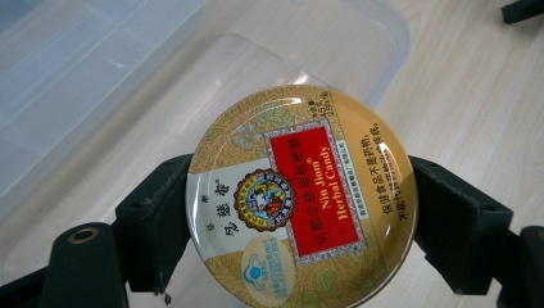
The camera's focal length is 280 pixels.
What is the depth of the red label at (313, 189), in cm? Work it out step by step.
True span ≈ 3.4 cm
Edge pixels: (298, 132), (329, 248)
Span in pixels = √((329 − 298)² + (248 − 132)²) = 120 px
Distance = focal length × true span ÷ span in pixels = 280 × 3.4 ÷ 120 = 7.9 cm
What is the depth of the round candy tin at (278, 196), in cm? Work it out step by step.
True span ≈ 6.6 cm
Edge pixels: (187, 196), (416, 196)
Span in pixels = 416 − 187 = 229 px
Distance = focal length × true span ÷ span in pixels = 280 × 6.6 ÷ 229 = 8.1 cm
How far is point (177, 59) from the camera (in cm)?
29.3
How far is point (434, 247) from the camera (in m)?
0.08
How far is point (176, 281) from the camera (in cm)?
22.2
